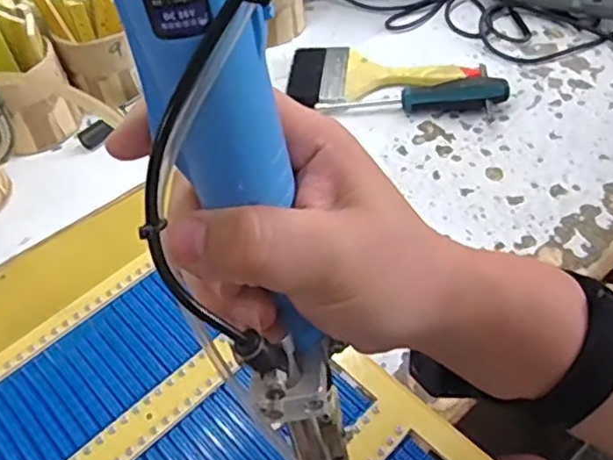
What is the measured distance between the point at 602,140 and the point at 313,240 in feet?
1.69

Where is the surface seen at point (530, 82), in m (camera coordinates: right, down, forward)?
(0.255, -0.168, 0.706)

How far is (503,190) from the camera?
0.60 metres

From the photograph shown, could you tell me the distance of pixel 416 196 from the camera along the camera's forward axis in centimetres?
60.9

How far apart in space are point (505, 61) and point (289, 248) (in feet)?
1.99

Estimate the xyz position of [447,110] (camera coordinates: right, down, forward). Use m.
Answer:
(0.152, -0.129, 0.677)

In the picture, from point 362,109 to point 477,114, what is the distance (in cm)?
12.4

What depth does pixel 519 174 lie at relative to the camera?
61.1 cm

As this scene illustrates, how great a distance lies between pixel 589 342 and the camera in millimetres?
277

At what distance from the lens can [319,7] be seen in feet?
2.78

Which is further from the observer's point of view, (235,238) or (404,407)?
(404,407)

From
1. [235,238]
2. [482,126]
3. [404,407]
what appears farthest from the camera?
[482,126]

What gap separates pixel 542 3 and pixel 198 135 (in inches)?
28.00

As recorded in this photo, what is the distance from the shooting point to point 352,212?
9.13 inches

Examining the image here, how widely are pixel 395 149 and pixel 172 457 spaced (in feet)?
1.17

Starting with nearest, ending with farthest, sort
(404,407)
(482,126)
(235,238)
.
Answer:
(235,238) < (404,407) < (482,126)

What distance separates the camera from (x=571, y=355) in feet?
0.90

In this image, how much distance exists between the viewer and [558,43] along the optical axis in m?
0.76

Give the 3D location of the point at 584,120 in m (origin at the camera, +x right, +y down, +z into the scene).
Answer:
(0.291, -0.115, 0.652)

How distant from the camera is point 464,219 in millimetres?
580

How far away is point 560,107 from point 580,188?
0.13 m

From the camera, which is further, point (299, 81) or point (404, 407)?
point (299, 81)
